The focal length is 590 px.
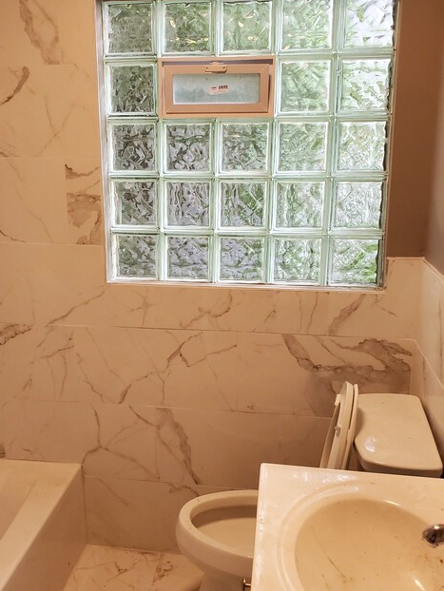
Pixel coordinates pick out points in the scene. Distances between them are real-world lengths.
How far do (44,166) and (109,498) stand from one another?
1.16 m

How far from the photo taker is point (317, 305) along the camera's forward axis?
183 cm

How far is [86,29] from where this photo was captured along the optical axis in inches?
68.6

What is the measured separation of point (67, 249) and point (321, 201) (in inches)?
32.3

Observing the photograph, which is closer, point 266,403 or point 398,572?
point 398,572

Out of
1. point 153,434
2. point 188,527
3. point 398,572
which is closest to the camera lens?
point 398,572

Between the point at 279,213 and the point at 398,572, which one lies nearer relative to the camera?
the point at 398,572

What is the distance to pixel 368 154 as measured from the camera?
5.89ft

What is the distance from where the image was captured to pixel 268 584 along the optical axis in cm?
88

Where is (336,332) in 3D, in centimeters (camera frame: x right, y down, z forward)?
(35, 11, 184)

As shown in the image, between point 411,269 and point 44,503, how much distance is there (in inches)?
52.9

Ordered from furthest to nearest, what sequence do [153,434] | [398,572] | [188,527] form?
[153,434] > [188,527] > [398,572]

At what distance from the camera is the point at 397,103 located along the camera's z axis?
1698mm

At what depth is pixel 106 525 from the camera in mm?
2093

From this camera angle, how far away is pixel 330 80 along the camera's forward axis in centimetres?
177

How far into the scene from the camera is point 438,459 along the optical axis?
136 centimetres

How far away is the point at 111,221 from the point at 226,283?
432 millimetres

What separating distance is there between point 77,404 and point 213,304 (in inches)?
23.5

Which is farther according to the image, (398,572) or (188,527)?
(188,527)

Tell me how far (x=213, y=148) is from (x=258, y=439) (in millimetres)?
950

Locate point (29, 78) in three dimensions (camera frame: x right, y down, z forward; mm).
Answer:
(-591, -669, 1791)

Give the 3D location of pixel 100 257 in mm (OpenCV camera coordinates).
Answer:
(-392, -124, 1879)

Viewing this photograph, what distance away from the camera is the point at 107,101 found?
6.11 ft
